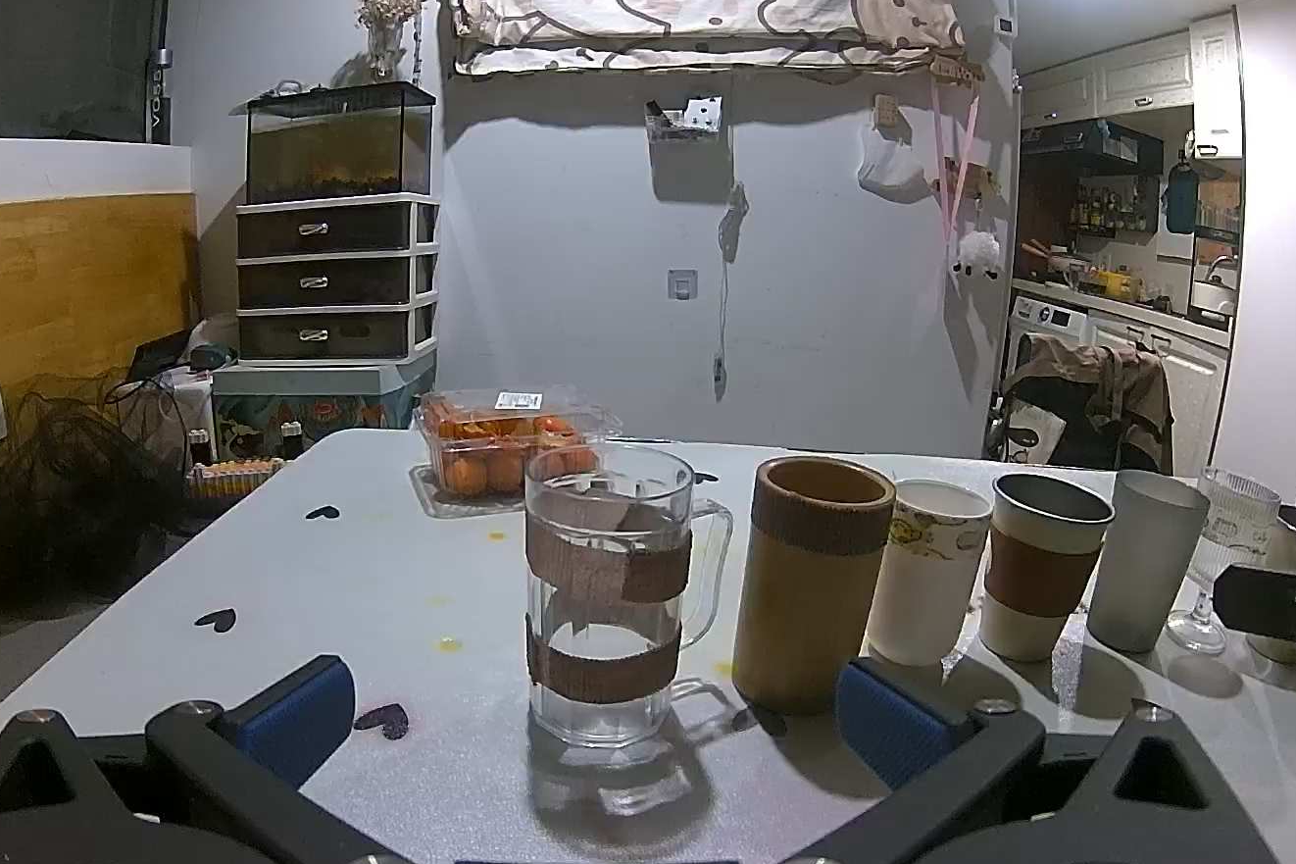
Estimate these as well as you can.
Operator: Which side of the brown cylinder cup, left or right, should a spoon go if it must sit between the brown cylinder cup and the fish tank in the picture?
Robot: Left
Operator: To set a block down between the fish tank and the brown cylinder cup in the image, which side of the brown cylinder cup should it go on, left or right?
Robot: Left
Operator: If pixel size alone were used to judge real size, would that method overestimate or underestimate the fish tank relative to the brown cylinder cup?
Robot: Underestimate
